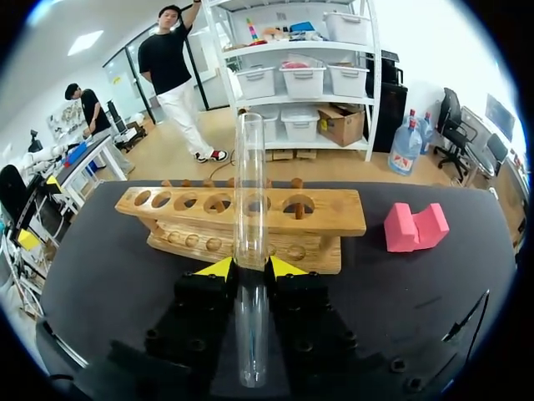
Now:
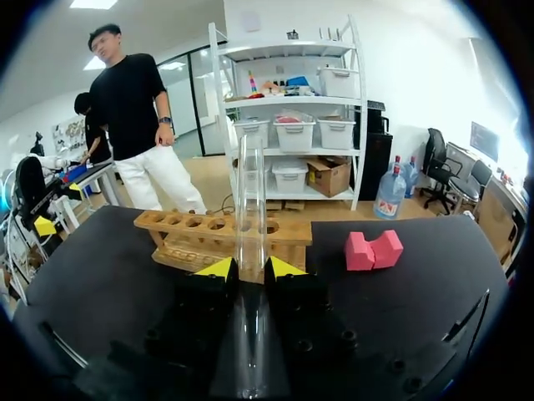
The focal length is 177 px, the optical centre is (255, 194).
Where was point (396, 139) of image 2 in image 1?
[411, 92]
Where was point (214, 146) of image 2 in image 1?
[217, 99]
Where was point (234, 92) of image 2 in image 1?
[232, 42]
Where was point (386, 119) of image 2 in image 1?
[400, 71]
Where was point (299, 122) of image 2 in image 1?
[308, 67]
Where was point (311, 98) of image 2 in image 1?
[319, 43]
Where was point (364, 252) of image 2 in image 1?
[412, 233]
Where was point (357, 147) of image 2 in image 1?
[371, 96]
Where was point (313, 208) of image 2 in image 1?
[325, 157]
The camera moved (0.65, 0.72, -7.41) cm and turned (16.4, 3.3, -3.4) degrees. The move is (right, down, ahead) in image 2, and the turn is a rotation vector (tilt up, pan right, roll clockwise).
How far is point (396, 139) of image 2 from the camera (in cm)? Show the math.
Same point in image 1: (411, 92)
Lens distortion: too large to triangulate
Depth ≈ 143.5 cm
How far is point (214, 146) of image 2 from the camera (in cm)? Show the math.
Same point in image 1: (217, 99)
Lens distortion: too large to triangulate
Depth ≈ 350.2 cm
